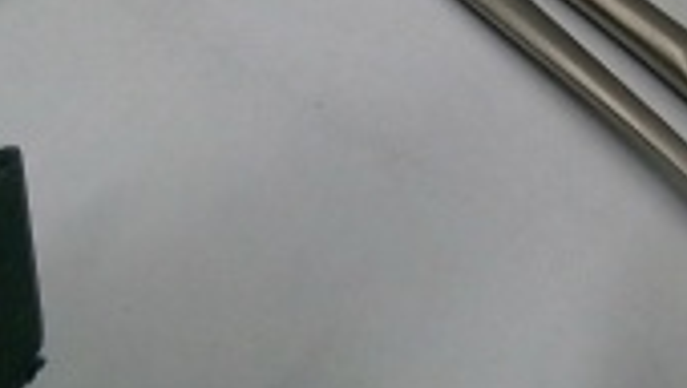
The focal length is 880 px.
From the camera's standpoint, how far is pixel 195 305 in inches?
5.47

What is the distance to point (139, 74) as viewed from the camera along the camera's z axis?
16.7cm

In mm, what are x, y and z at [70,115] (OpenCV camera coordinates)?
(-49, -15, 160)

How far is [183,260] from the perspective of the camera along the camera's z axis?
144mm

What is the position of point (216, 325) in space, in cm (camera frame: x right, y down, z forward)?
(-1.9, 2.0, 13.7)

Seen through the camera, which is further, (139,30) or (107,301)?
(139,30)

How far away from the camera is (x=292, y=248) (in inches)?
5.75

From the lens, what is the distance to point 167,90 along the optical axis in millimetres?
165

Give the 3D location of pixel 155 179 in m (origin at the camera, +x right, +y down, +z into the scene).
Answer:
(-0.032, -0.003, 0.153)

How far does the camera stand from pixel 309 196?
0.500ft

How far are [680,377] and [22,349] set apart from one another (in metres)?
0.098

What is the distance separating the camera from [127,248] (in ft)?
0.473

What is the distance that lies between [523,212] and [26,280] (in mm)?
92

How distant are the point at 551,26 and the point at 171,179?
0.265ft

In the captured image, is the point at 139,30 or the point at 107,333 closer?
the point at 107,333

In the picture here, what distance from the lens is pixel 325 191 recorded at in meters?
0.153

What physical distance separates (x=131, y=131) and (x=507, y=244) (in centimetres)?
6.9

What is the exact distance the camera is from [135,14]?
0.578ft

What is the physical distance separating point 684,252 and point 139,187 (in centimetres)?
9.4

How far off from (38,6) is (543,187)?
0.348ft

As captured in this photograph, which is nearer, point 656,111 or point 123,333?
point 123,333
